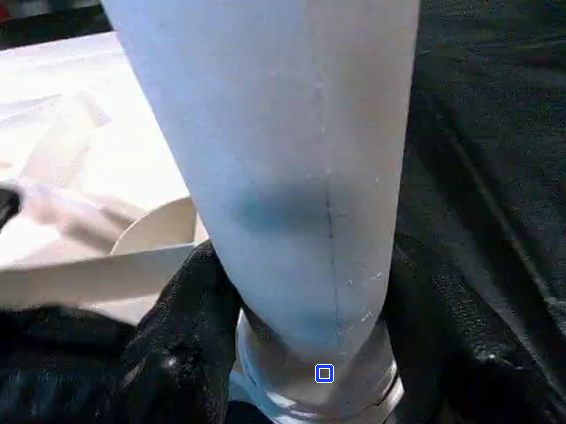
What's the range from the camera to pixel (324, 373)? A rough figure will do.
Estimated at 10 cm.

